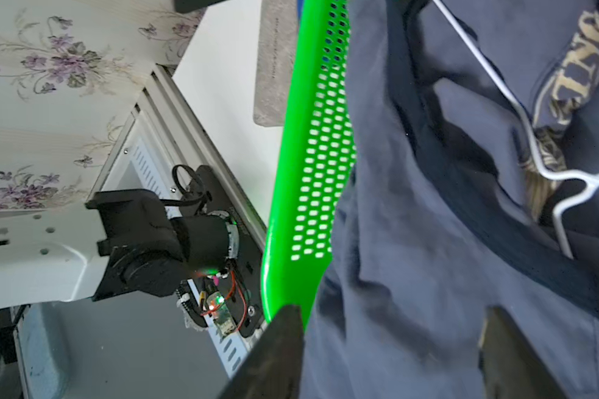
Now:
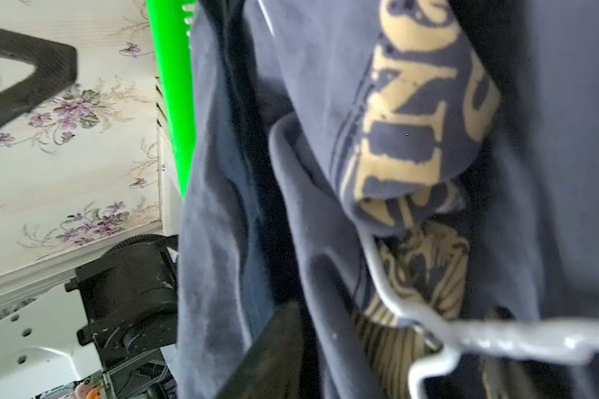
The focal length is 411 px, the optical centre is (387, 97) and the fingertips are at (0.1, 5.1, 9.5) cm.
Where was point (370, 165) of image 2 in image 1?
[562, 81]
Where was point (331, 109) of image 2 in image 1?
[541, 56]
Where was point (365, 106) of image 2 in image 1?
[565, 55]
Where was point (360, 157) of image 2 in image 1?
[557, 77]
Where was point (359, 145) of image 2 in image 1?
[558, 71]
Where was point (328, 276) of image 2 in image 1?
[512, 140]
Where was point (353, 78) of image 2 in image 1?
[559, 43]
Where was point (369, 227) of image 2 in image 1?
[541, 119]
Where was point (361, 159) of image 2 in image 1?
[558, 78]
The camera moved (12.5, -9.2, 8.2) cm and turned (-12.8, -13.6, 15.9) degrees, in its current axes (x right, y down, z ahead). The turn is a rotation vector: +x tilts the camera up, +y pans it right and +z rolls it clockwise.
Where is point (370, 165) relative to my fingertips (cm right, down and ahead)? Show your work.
In image 1: (562, 81)
Lens distortion: small
With the camera's turn undone = (562, 81) rotated by (12.8, 13.6, -15.9) degrees = (677, -96)
Parallax in x = 677 - 370 = 307 px
Pixels from centre = 677 - 387 = 290 px
Depth = (focal length * move right - pixels from centre * move ahead) / parallax = (411 * 12.5 - 290 * 8.2) / 307 = (5137.5 - 2378) / 307 = 2759.5 / 307 = 9.0 cm
Right of the camera = (x - centre x) * depth / focal length = (370 - 387) * 9.0 / 411 = -0.4 cm
Down from the camera = (y - centre y) * depth / focal length = (165 - 97) * 9.0 / 411 = 1.5 cm
Offset = (right, down, depth) - fingertips = (-0.4, 1.5, 9.0) - (0.1, 5.1, 9.5) = (-0.5, -3.6, -0.5) cm
Between the fingers? no
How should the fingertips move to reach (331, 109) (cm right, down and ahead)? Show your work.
In image 1: (541, 56)
Lens distortion: small
With the camera's turn undone = (541, 56) rotated by (12.8, 13.6, -15.9) degrees = (644, -117)
Parallax in x = 644 - 331 = 313 px
Pixels from centre = 644 - 387 = 257 px
Depth = (focal length * move right - pixels from centre * move ahead) / parallax = (411 * 12.5 - 257 * 8.2) / 313 = (5137.5 - 2107.4) / 313 = 3030.1 / 313 = 9.7 cm
Right of the camera = (x - centre x) * depth / focal length = (331 - 387) * 9.7 / 411 = -1.3 cm
Down from the camera = (y - centre y) * depth / focal length = (109 - 97) * 9.7 / 411 = 0.3 cm
Offset = (right, down, depth) - fingertips = (-1.3, 0.3, 9.7) - (0.1, 5.1, 9.5) = (-1.4, -4.8, 0.2) cm
Between the fingers? no
